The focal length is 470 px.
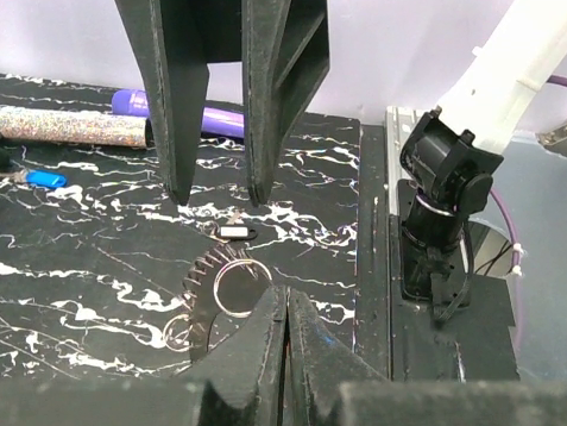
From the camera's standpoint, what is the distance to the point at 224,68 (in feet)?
2.424

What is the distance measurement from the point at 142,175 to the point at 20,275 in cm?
19.1

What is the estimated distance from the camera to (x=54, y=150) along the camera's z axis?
623mm

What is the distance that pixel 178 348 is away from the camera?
0.415 metres

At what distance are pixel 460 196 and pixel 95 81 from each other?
24.82 inches

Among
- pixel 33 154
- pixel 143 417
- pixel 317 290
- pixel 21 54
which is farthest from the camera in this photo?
pixel 21 54

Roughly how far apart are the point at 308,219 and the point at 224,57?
0.360 meters

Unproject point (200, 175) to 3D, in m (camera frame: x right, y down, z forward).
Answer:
(-0.106, -0.047, 0.604)

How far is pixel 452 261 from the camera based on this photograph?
1.672ft

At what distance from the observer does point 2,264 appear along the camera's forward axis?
1.555ft

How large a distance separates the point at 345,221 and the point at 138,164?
0.912 ft

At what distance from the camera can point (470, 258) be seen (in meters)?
0.510

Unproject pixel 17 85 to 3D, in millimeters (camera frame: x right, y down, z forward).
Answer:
(-417, -200, 746)

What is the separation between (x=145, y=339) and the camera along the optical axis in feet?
1.377

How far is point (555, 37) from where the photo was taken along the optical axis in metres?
0.378

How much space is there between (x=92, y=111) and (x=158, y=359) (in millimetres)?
444

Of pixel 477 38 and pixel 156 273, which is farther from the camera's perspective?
pixel 477 38

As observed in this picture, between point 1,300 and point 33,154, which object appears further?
point 33,154

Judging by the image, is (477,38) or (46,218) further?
(477,38)

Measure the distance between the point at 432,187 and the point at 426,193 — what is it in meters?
0.019

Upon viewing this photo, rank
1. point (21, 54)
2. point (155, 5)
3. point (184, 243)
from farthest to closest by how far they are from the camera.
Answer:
point (21, 54) > point (184, 243) > point (155, 5)

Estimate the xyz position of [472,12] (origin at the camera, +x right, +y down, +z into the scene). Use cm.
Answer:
(26.2, -27.6, 65.2)

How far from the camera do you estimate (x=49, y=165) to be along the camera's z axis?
1.964ft
